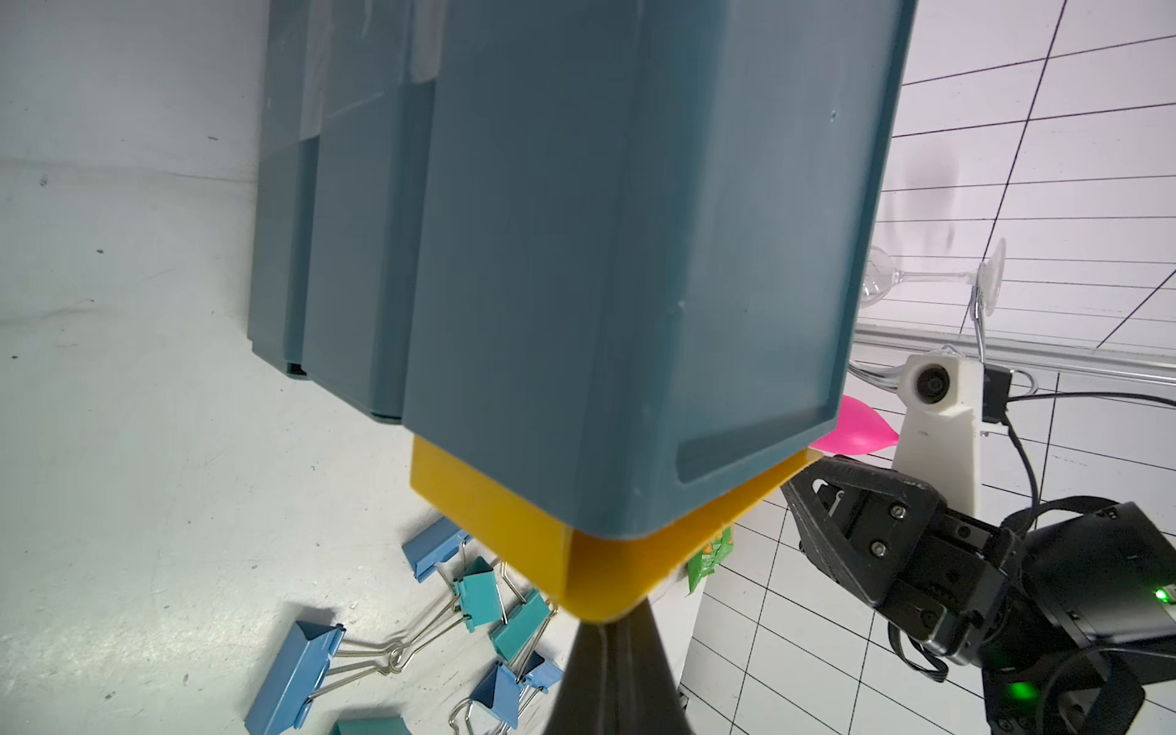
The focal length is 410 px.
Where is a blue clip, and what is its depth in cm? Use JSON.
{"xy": [299, 667], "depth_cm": 22.4}
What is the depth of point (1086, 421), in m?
0.626
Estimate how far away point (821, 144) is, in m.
0.115
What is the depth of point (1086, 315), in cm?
56.2
